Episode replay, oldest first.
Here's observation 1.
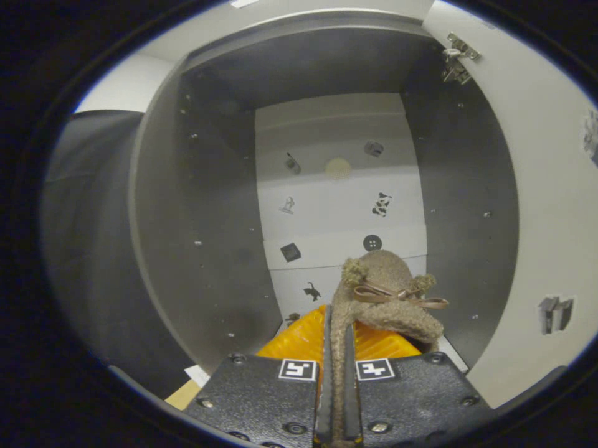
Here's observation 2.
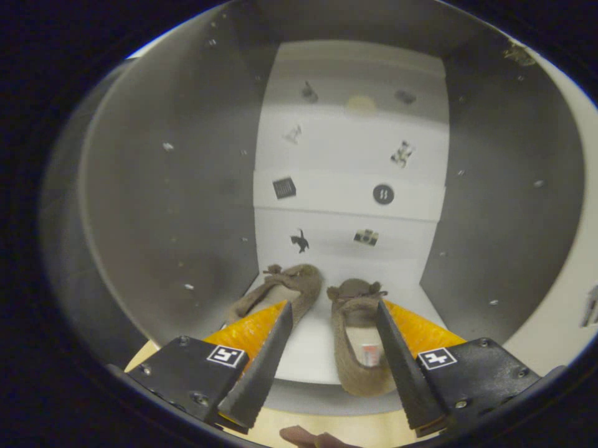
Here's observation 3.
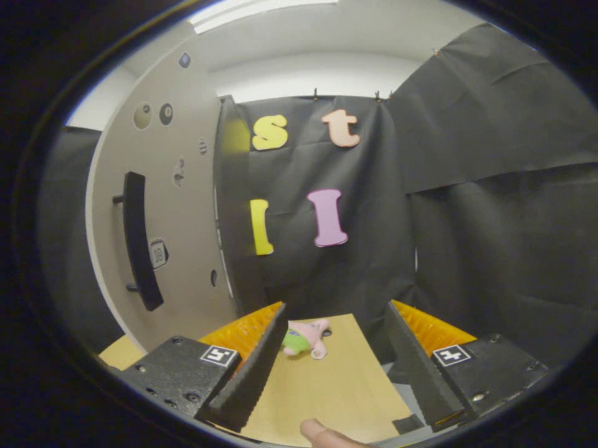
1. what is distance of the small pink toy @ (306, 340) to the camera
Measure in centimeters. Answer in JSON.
{"value_cm": 56.7}
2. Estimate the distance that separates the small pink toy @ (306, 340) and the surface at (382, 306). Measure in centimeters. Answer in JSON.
{"value_cm": 55.7}
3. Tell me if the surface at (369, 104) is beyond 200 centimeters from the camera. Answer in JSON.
{"value": false}
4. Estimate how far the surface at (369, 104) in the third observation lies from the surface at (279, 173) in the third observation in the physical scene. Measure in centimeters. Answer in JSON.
{"value_cm": 71.7}
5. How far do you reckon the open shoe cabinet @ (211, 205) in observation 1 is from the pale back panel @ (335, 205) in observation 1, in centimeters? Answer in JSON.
{"value_cm": 24.2}
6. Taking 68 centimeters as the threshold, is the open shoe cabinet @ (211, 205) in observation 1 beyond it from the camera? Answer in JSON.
{"value": false}
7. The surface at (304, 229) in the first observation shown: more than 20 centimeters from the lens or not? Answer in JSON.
{"value": true}
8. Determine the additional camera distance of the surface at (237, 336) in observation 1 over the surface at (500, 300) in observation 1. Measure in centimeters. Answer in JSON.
{"value_cm": 13.9}
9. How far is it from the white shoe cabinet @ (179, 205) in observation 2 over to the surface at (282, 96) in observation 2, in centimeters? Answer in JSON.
{"value_cm": 28.8}
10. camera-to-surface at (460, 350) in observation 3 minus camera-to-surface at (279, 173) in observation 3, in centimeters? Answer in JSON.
{"value_cm": -94.4}
